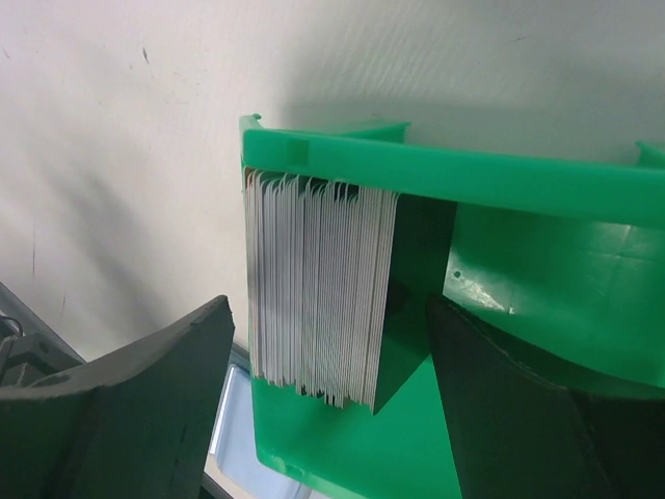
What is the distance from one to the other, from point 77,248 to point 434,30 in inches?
11.40

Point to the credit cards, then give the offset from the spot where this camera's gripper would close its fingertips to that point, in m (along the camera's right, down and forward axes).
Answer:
(317, 291), offset (-0.004, -0.005, -0.007)

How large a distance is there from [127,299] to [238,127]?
171 mm

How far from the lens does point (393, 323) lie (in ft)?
0.462

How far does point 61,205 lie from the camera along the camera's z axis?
0.294 m

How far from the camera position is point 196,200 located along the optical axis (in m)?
0.230

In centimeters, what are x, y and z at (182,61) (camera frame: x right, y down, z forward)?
(-7.6, -9.7, 20.3)

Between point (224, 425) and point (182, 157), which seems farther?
point (224, 425)

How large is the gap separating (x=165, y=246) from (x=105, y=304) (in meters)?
0.099

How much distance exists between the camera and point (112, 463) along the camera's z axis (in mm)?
68

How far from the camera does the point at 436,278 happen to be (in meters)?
0.167

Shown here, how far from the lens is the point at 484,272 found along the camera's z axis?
0.168m

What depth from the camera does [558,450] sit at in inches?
2.51

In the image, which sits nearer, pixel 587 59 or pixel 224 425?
pixel 587 59

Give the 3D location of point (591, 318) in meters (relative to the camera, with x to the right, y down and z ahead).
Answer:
(0.099, 0.024, 0.155)

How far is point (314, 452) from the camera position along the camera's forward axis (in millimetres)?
144

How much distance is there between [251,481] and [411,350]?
186 millimetres

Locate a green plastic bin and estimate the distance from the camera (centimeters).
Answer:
[468,177], 8.6 centimeters

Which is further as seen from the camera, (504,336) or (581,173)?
(504,336)
